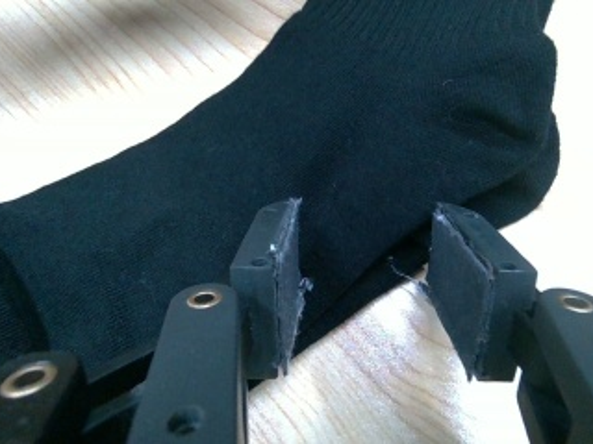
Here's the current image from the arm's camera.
What distance separates the sock at (312, 139) from the camera? Tell me briefly. Answer: From where the picture was taken, the sock at (312, 139) is about 11.9cm away.
I need the actual distance from pixel (143, 117) to the sock at (312, 139), not the on-screen one. Tell me briefly. Answer: The straight-line distance between pixel (143, 117) and the sock at (312, 139) is 6.8cm.
Report the point-to-point distance between pixel (264, 317) and pixel (351, 287). Tell me briefly. Answer: The straight-line distance between pixel (264, 317) and pixel (351, 287) is 3.0cm.
Would pixel (60, 295) be farther from the viewpoint than pixel (143, 117)? Answer: no
Tell me the distance between pixel (126, 304) and pixel (582, 185). Tell me briefly. Answer: As the crow flies, pixel (126, 304) to pixel (582, 185) is 13.3cm.
farther from camera: pixel (264, 317) than pixel (582, 185)? Answer: no
